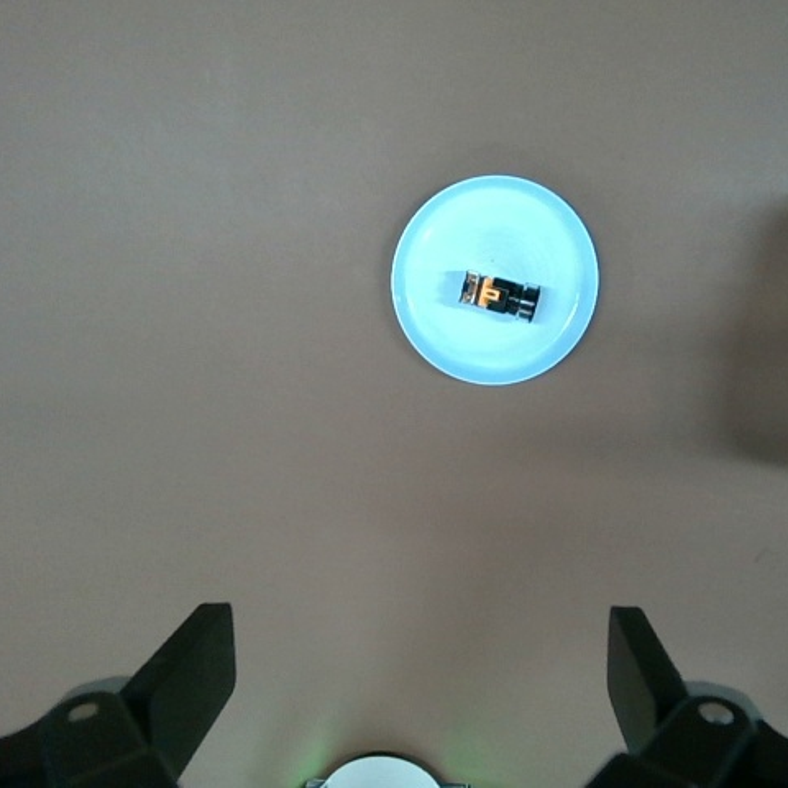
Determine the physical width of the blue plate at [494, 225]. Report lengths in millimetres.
186mm

